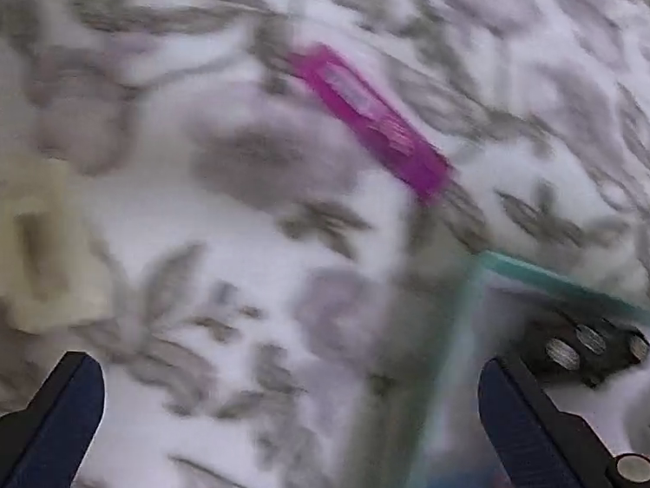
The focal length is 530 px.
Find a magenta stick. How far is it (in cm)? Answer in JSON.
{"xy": [373, 120], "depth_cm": 21.5}
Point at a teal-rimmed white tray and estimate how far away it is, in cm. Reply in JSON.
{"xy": [425, 419], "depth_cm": 16.8}
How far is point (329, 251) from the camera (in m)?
0.206
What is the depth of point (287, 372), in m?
0.189
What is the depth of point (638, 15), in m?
0.292
